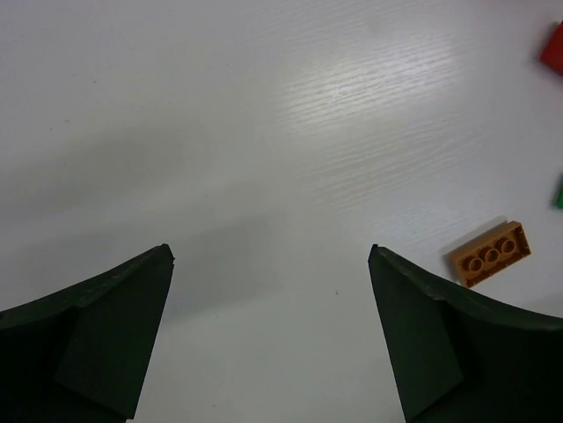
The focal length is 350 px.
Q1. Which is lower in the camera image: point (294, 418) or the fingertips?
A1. Point (294, 418) is lower in the camera image.

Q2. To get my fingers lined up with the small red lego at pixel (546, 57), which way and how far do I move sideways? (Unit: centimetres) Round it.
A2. 21 centimetres right, roughly.

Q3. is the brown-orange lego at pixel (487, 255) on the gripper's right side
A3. Yep

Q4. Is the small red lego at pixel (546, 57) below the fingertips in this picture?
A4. Nope.

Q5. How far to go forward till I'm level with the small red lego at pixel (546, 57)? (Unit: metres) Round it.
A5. That'd be 0.18 metres.

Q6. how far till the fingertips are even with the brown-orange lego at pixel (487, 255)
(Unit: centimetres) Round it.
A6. Looks like 8 centimetres.

